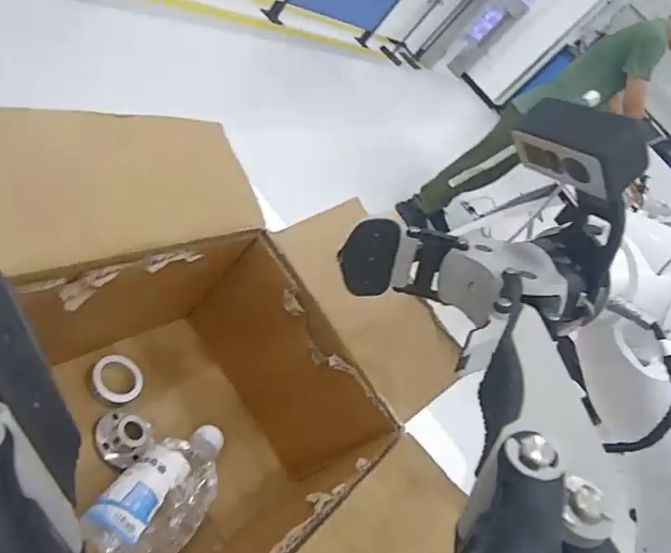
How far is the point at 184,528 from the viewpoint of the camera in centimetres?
40.1

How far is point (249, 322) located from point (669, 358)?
1.131ft

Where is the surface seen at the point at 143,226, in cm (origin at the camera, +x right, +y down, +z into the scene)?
(-14.9, -3.9, 38.3)

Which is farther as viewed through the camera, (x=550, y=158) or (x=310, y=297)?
(x=310, y=297)

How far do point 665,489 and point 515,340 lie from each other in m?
0.443

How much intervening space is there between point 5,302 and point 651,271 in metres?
0.401

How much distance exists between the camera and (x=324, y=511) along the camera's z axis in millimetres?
363

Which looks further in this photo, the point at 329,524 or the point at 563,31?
the point at 563,31

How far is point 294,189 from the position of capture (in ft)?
7.424

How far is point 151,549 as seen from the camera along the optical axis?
0.369 metres

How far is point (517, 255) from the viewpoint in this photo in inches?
13.76

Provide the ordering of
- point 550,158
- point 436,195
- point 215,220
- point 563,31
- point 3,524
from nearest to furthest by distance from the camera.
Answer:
point 3,524
point 550,158
point 215,220
point 436,195
point 563,31

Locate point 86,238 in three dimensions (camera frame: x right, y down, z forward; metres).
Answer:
(-0.175, -0.027, 0.340)

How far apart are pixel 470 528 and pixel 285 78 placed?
3043 millimetres

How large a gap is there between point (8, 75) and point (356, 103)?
2.376 metres

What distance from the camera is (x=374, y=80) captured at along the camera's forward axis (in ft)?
12.890

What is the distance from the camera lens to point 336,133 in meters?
2.965

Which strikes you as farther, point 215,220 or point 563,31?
point 563,31

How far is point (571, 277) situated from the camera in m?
0.352

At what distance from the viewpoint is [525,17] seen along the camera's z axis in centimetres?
515.5

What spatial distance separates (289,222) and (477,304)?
176.8 centimetres

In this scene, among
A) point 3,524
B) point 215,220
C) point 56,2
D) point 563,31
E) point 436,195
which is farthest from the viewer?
point 563,31

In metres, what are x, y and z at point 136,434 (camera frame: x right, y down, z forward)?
(-0.182, 0.146, 0.448)
